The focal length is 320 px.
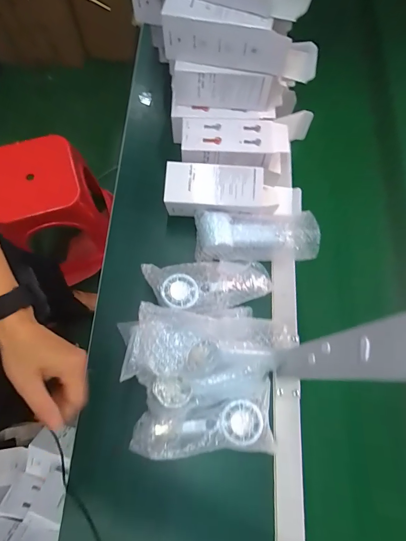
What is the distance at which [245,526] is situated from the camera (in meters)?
0.483

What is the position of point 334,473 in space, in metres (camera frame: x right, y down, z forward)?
(0.224, 0.346, 0.550)

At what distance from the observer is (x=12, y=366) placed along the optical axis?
1.141 feet

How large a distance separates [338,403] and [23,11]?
1.856 meters

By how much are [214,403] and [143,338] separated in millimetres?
134

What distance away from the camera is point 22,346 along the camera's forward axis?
35.4 centimetres

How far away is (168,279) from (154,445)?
0.227 meters

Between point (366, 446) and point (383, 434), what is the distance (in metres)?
0.036

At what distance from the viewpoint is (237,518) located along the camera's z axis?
49.1 centimetres

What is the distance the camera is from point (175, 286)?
49.5cm

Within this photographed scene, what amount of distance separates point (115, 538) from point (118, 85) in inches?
69.19

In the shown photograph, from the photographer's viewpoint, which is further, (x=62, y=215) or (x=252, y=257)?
(x=62, y=215)

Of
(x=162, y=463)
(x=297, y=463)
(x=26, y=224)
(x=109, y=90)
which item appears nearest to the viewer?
(x=297, y=463)

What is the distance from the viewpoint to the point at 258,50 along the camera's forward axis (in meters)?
0.489

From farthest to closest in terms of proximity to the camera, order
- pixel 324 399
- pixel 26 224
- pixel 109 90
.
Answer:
pixel 109 90, pixel 26 224, pixel 324 399

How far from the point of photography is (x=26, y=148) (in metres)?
0.983

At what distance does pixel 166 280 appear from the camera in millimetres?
495

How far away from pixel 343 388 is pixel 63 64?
1816 millimetres

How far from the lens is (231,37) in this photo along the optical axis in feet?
1.551

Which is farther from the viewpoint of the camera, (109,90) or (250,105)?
(109,90)

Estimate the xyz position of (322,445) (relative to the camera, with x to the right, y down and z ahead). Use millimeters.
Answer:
(215, 313, 578)

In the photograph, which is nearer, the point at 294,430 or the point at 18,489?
the point at 294,430

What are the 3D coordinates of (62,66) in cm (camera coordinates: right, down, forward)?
(-69.1, -100.7, 158.8)
